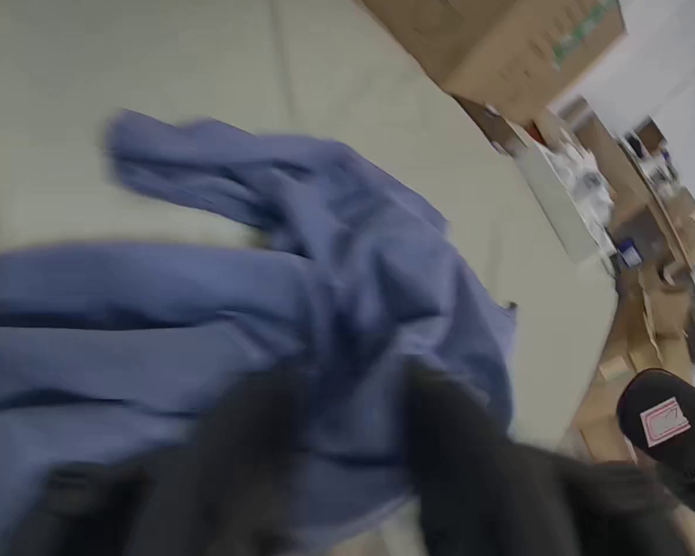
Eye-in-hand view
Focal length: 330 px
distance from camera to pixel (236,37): 31.5 centimeters
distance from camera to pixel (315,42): 41.1 centimeters
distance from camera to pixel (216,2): 32.6 centimeters
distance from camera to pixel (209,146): 20.5 centimeters
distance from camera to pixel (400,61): 56.9 centimeters
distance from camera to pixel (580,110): 184.4 centimeters
